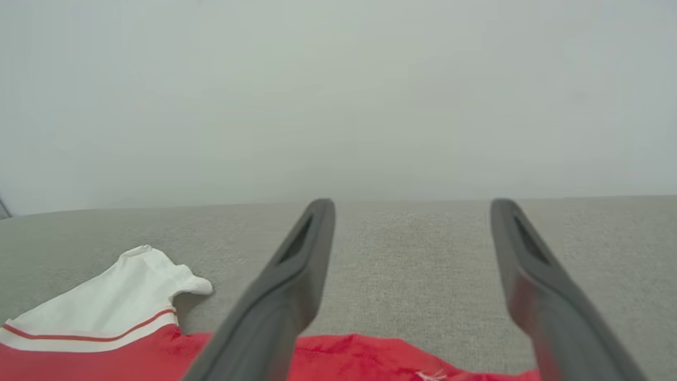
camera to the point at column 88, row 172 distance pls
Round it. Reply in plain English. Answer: Looking through the camera, the point at column 88, row 172 is about 87cm away.
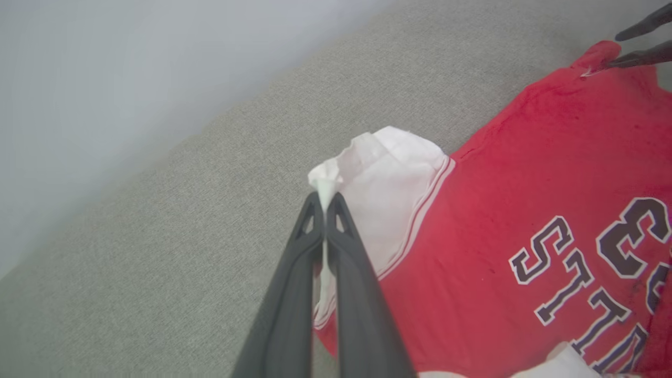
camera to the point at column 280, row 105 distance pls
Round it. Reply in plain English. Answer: Looking through the camera, the point at column 280, row 105 is about 33cm away.
